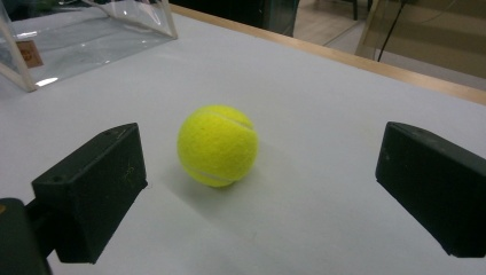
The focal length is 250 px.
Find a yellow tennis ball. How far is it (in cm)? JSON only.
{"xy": [219, 144], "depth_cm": 17.3}
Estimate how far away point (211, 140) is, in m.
0.174
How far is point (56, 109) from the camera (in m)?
0.290
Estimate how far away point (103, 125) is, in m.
0.270
